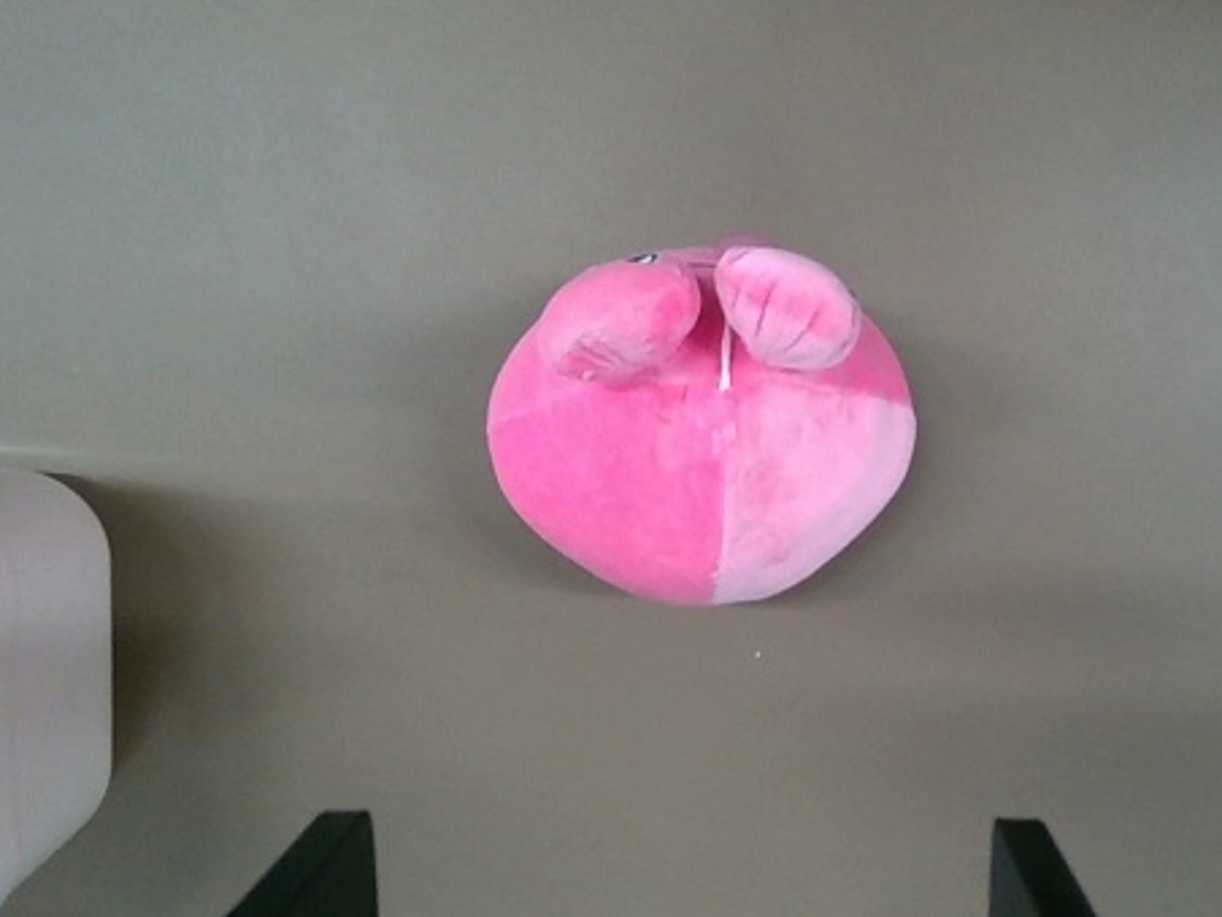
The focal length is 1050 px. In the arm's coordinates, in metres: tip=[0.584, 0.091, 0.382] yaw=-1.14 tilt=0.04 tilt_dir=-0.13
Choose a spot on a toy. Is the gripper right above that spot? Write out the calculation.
Toy: at (704, 444)
Spot straight below the gripper: (717, 558)
Error right in the picture ≈ -0.005 m
Error up in the picture ≈ 0.047 m
Picture right, in the arm's axes = (cos(yaw), sin(yaw)) = (cos(-1.14), sin(-1.14)) = (0.418, -0.909)
Picture up, in the arm's axes = (-sin(yaw), cos(yaw)) = (0.909, 0.418)
Move = error right × picture right + error up × picture up = -0.005 × (0.418, -0.909) + 0.047 × (0.909, 0.418) = (0.041, 0.024) m
Target = tip + move = (0.584, 0.091) + (0.041, 0.024) = (0.625, 0.115) m
Length of the move = √(0.041² + 0.024²) = 0.048 m
Lined up (within 0.02 m)? 0.048 ≥ 0.02, so no
